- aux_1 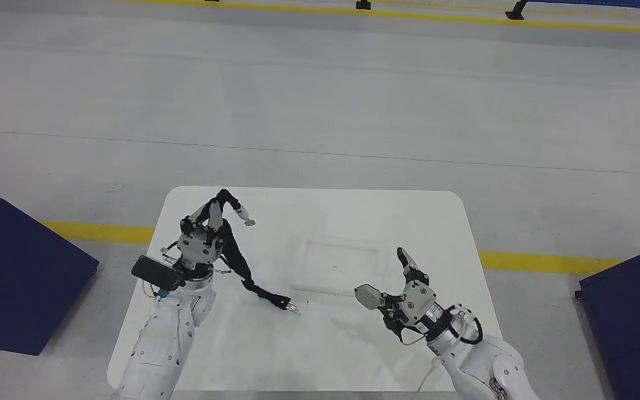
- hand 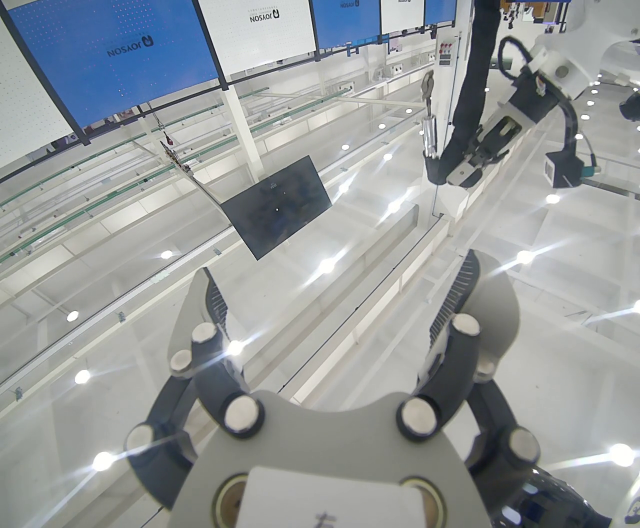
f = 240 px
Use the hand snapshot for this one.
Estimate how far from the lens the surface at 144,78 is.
Approx. 6.7 ft.
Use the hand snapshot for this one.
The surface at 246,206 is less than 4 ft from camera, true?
No.
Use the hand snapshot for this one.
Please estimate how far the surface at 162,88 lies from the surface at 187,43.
Approx. 1.6 ft.
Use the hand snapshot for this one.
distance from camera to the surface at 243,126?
Approx. 9.1 ft.
